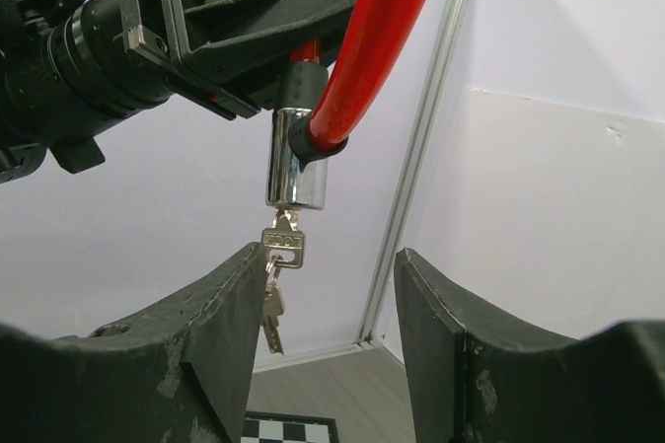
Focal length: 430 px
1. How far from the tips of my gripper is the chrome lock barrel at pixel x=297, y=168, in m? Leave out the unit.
0.040
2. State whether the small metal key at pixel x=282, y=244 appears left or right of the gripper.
left
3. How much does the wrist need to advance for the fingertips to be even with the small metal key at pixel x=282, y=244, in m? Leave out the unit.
0.016
